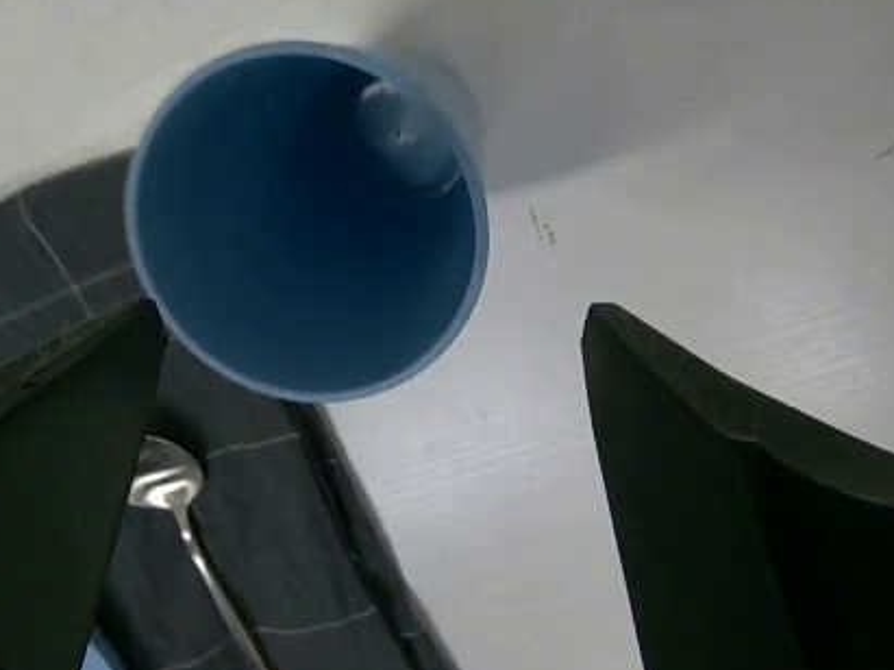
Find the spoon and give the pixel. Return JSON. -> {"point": [170, 481]}
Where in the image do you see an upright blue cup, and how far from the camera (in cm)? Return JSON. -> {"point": [307, 216], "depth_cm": 28.6}
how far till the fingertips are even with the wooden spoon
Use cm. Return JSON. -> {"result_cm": null}
